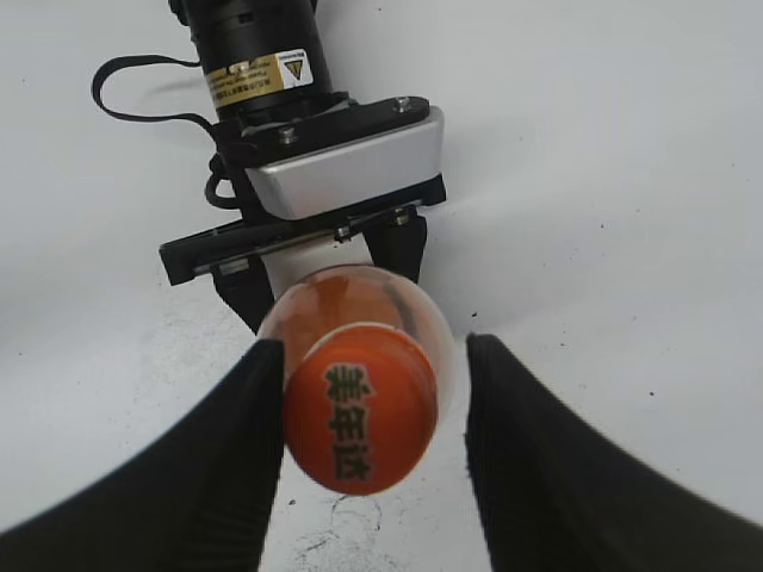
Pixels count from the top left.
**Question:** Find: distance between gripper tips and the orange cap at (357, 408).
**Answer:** 0.015 m.

